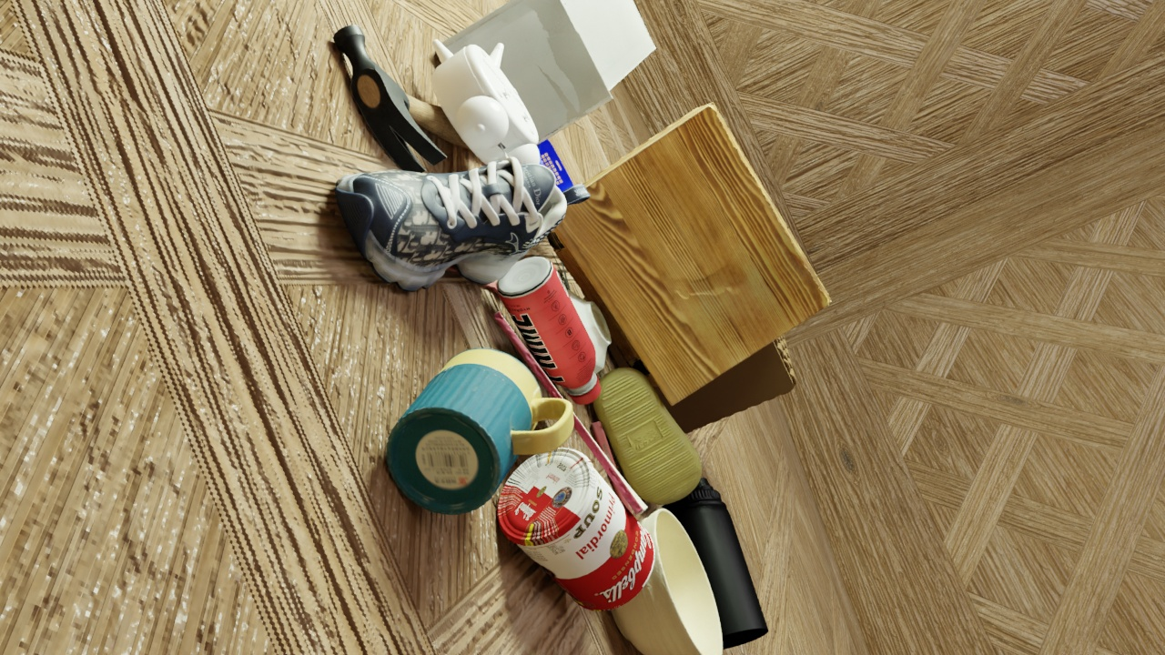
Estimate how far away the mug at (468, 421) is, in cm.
57.7
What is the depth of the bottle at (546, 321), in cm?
87.4
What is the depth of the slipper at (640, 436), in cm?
102.6
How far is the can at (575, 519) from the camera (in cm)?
68.1
